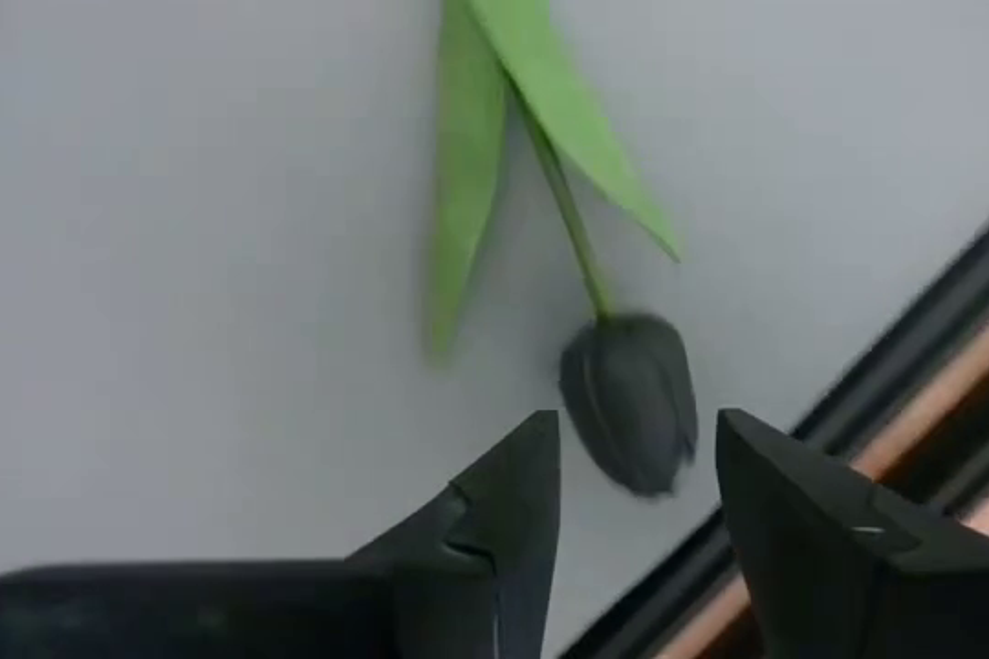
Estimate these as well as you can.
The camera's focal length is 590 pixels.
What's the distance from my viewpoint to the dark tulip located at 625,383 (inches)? about 5.6 inches
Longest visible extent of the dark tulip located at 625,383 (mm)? about 48 millimeters
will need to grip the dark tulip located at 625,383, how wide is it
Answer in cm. about 3.1 centimeters
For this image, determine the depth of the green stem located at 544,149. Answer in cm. about 13.9 centimeters
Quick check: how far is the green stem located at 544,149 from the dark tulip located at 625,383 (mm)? about 59 millimeters
